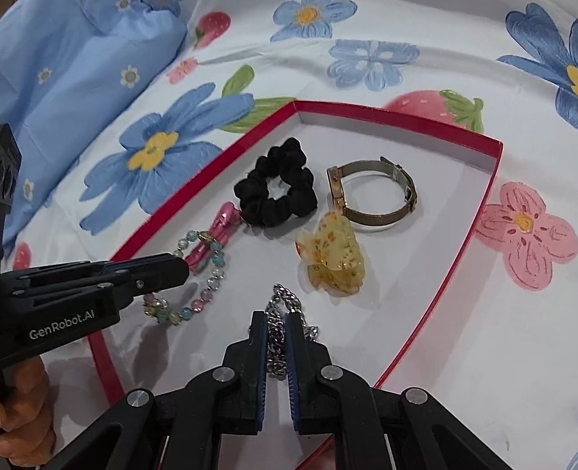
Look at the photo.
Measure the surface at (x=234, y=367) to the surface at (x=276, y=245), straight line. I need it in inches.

4.4 inches.

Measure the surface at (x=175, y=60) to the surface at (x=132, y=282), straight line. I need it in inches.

23.4 inches.

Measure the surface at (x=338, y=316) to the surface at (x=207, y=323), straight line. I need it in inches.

3.2 inches.

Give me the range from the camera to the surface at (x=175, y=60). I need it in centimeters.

50.8 centimeters.

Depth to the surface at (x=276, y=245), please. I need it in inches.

7.4 inches.

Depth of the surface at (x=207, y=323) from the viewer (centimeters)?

16.5 centimeters.

